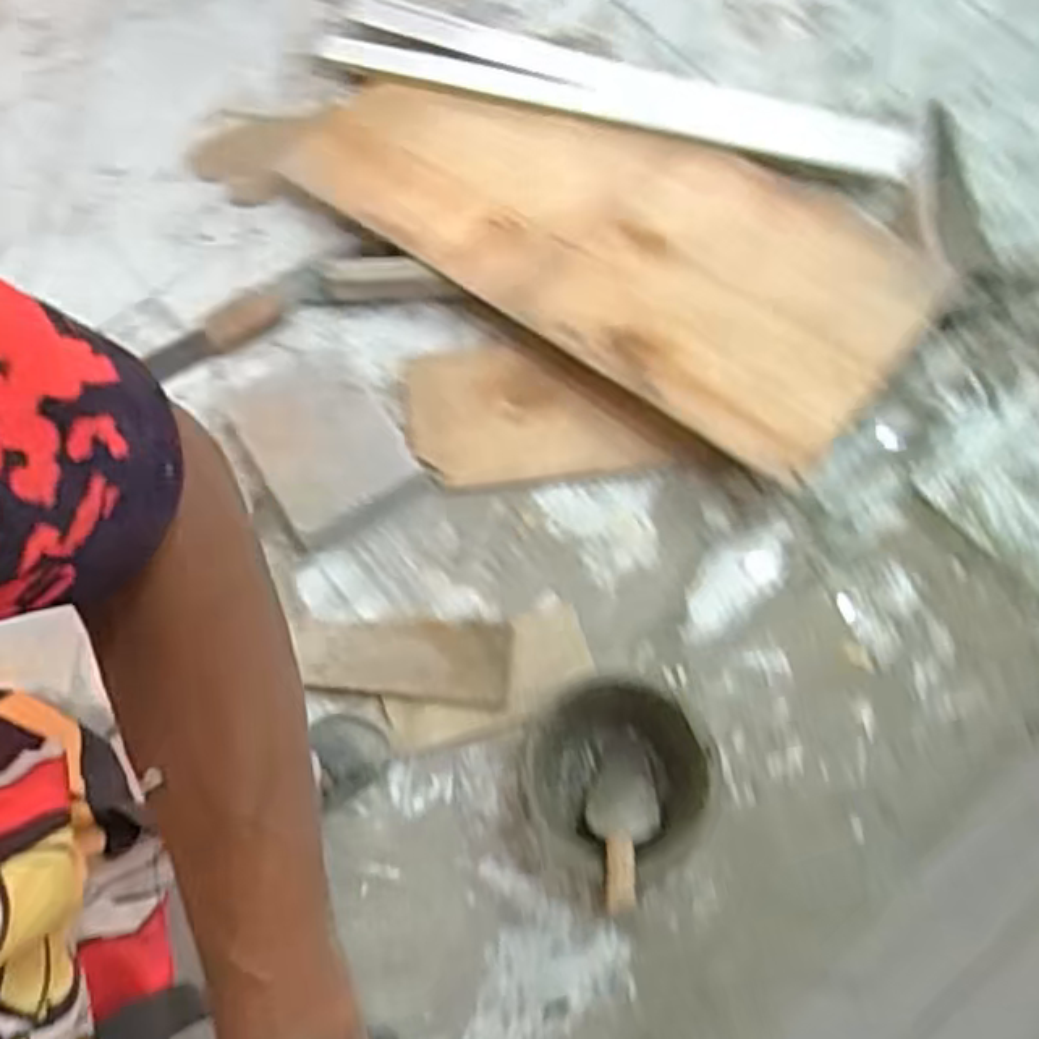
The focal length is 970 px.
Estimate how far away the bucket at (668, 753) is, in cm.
119.1
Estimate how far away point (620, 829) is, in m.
1.13
